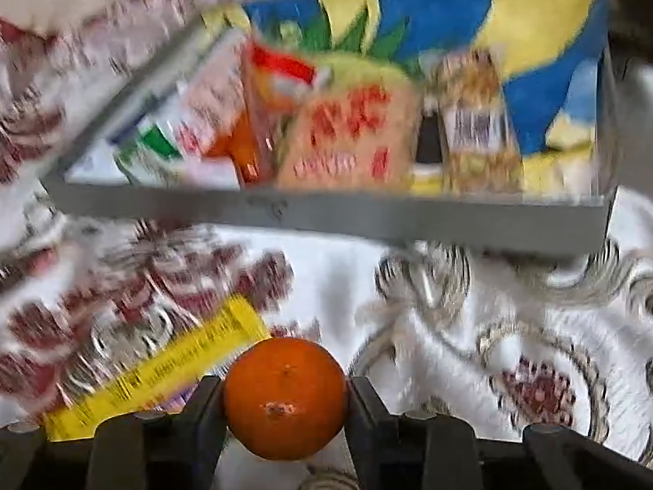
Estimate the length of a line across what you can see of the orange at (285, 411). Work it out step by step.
Actual size ≈ 3.0 cm
Opposite edges: (285, 337), (285, 460)
Size in pixels = 460 - 337 = 123 px
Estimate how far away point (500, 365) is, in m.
0.235
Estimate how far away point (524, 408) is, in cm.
20.5
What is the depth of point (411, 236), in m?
0.276
